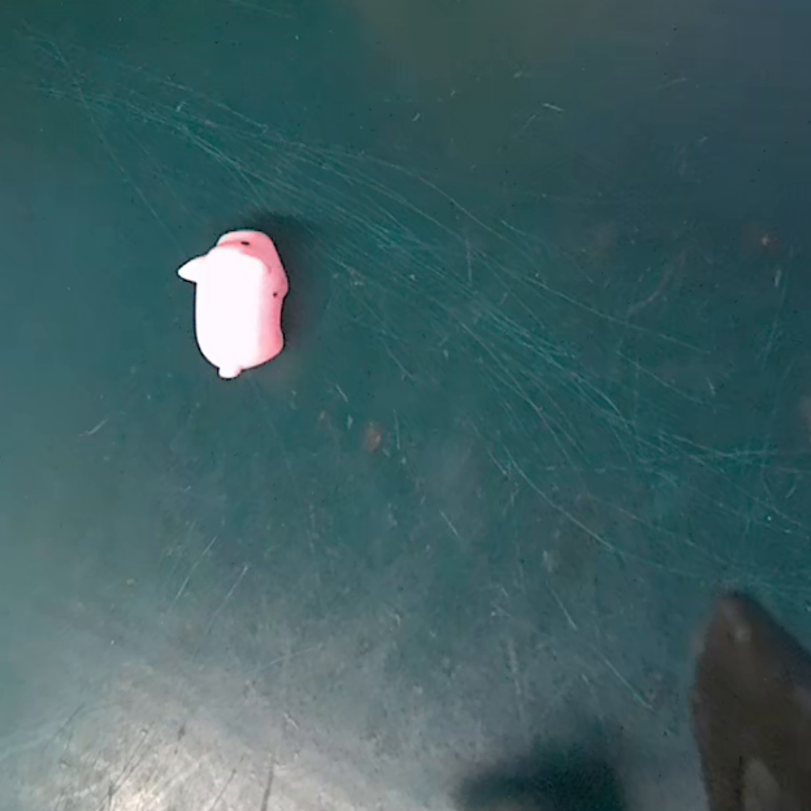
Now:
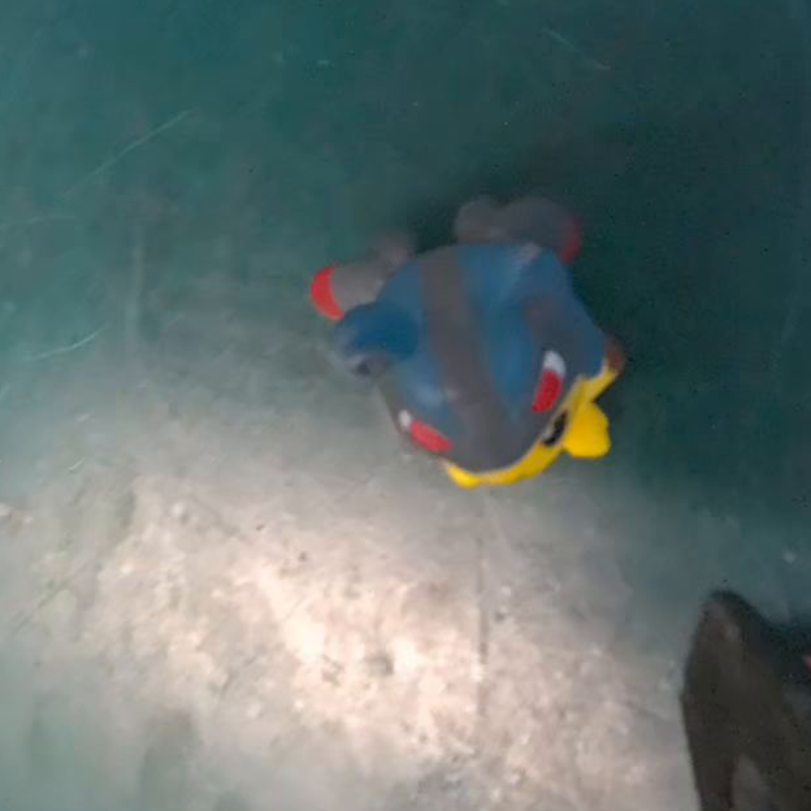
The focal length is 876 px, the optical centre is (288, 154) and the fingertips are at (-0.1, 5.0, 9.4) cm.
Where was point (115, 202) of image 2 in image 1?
[261, 701]
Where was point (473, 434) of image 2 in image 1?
out of view
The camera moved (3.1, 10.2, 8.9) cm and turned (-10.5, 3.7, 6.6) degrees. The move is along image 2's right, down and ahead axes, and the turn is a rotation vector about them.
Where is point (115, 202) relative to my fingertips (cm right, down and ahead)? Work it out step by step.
Match in image 1: (261, 701)
Lens distortion: small, but non-square pixels can throw off triangulation
Depth ≈ 21.9 cm
Right of the camera = (x − centre x) × depth / focal length = (115 − 288) × 21.9 / 876 = -4.3 cm
Down from the camera = (y − centre y) × depth / focal length = (202 − 154) × 21.9 / 876 = 1.2 cm
Offset = (right, down, depth) − fingertips = (-4.3, 1.2, 21.9) − (-0.1, 5.0, 9.4) = (-4.2, -3.8, 12.5) cm
Is that point where the fingertips would close? no
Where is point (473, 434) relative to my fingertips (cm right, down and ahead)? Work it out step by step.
Match in image 1: out of view, so can't triangulate
Depth ≈ 12.8 cm
Right of the camera ≈ 2.7 cm
Down from the camera ≈ 3.8 cm
Offset = (right, down, depth) − fingertips = (2.7, 3.8, 12.8) − (-0.1, 5.0, 9.4) = (2.8, -1.2, 3.4) cm
Is that point where the fingertips would close? no
